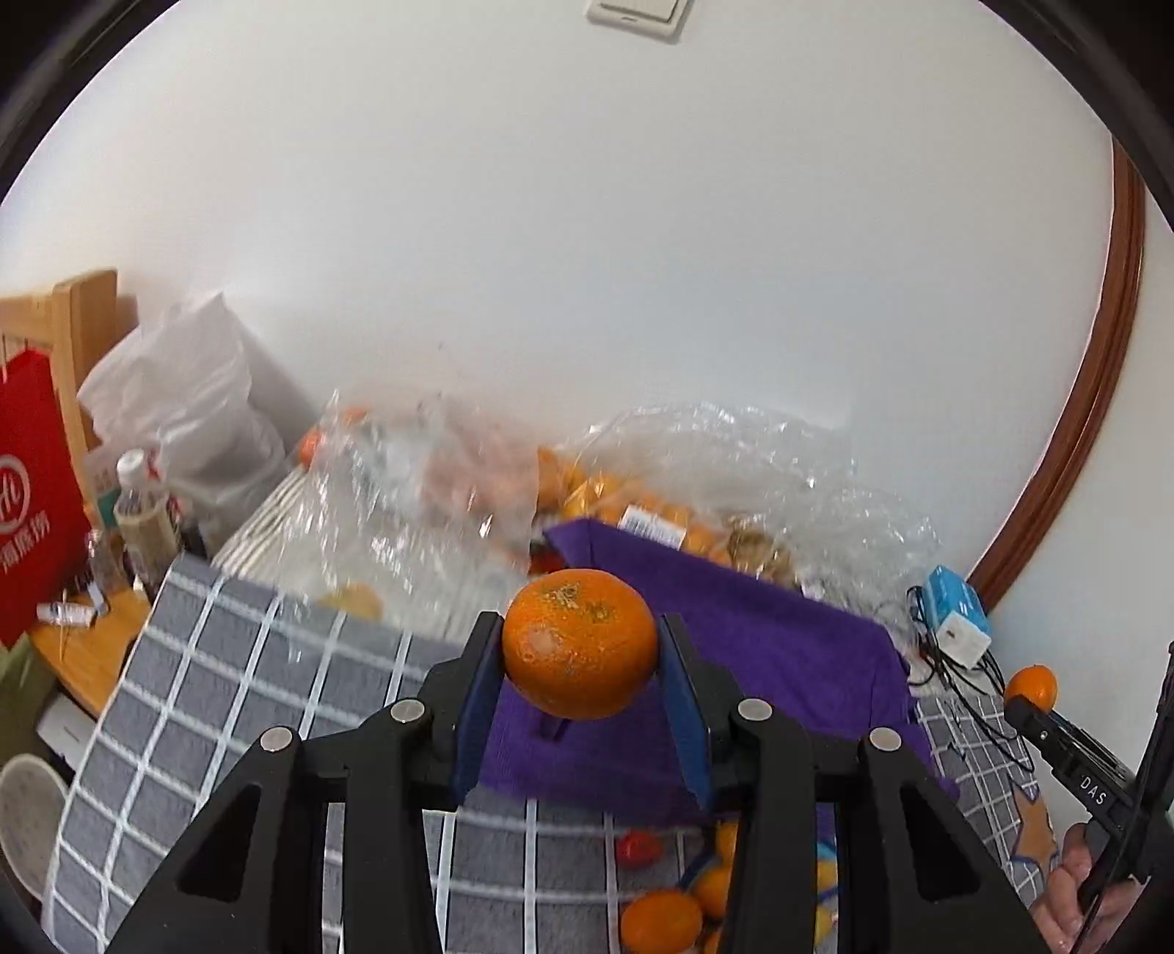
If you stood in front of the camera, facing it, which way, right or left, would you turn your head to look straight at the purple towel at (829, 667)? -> left
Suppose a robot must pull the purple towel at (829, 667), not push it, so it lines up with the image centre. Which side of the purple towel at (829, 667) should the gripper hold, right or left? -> left
